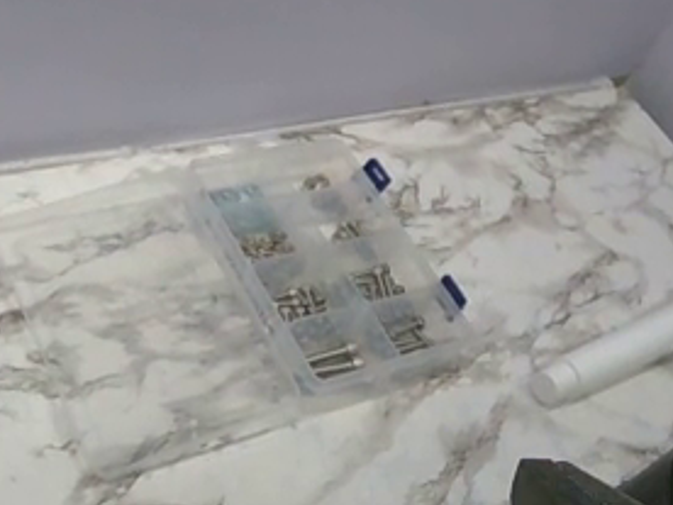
Estimate how far from the lens pixel (408, 437) is. Answer in a sentence.
Pixel (408, 437) has a depth from the camera of 0.626 meters.
Estimate how far from the lens pixel (327, 254) is. Answer in a sentence.
Pixel (327, 254) has a depth from the camera of 0.705 meters.
Estimate how far from the lens pixel (523, 259) is. Answer in a sentence.
Pixel (523, 259) has a depth from the camera of 0.781 meters.
Estimate how far from the lens pixel (635, 47) is. Answer in a sentence.
Pixel (635, 47) has a depth from the camera of 0.994 meters.
